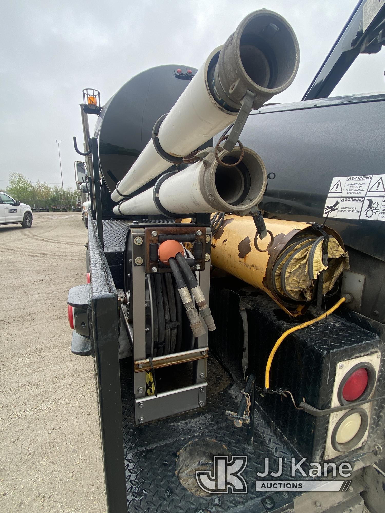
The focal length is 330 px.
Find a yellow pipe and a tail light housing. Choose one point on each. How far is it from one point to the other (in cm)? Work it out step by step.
Yellow pipe: at (243, 247), depth ≈ 109.0 cm
Tail light housing: at (352, 393), depth ≈ 96.2 cm
Gap across the image ≈ 52.0 cm
Depth gap = 109.0 − 96.2 = 12.8 cm
Straight-line distance = √(gap across the image² + depth gap²) = √(52.0² + 12.8²) = 53.6 cm
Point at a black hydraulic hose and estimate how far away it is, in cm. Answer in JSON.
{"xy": [196, 293], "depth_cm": 82.4}
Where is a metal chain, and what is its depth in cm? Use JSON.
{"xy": [279, 393], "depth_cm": 104.2}
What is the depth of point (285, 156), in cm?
117.9
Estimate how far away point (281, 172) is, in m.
1.19
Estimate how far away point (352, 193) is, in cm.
94.6
